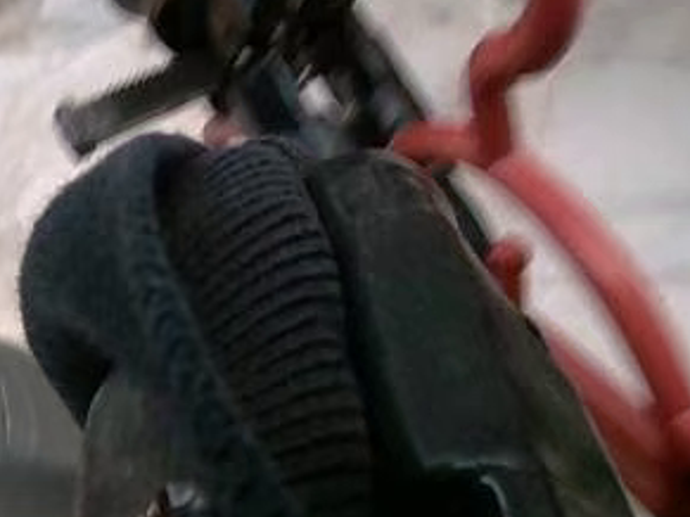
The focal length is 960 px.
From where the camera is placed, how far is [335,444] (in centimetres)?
6.7

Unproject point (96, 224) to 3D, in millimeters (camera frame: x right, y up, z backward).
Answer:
(-19, 3, -70)

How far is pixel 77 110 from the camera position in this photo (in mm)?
217

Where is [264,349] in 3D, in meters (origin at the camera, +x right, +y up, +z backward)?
(-0.006, -0.006, -0.064)

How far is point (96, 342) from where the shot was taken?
6.9cm

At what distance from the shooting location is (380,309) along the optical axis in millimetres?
65

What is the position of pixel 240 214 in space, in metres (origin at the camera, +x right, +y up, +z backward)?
(-0.008, 0.003, -0.068)

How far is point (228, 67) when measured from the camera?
21.8 centimetres

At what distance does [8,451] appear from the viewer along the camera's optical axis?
0.338 m

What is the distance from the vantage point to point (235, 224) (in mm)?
68

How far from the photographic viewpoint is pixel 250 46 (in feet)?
0.681

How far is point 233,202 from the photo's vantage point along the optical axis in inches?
2.72
